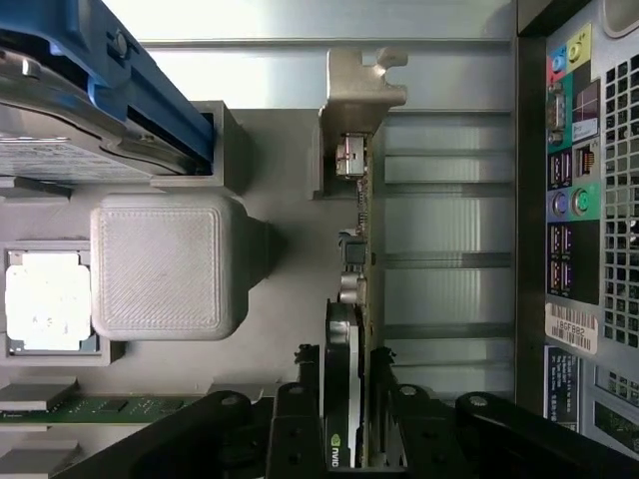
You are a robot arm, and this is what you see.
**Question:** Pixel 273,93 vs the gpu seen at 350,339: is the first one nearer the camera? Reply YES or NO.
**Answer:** NO

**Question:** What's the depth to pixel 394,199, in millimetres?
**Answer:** 220 mm

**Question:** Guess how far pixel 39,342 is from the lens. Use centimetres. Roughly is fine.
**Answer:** 20 cm

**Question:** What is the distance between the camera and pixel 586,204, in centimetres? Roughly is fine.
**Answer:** 17 cm

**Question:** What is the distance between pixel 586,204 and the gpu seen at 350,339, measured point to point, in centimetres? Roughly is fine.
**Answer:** 13 cm

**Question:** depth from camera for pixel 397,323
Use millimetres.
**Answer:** 221 mm

